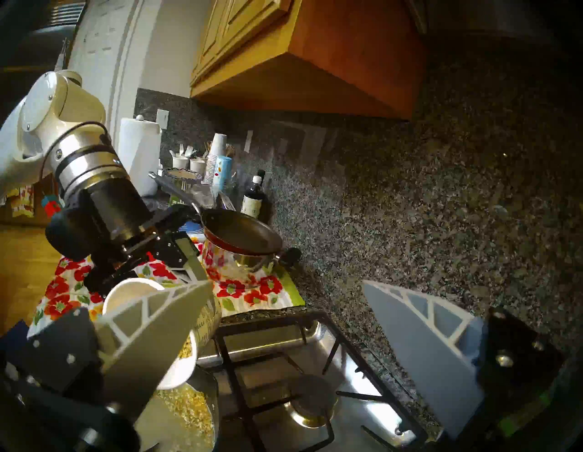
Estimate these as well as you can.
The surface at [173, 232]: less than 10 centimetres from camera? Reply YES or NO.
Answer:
NO
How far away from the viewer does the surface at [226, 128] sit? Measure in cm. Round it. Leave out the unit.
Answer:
145
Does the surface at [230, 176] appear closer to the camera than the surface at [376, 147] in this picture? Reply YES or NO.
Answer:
NO
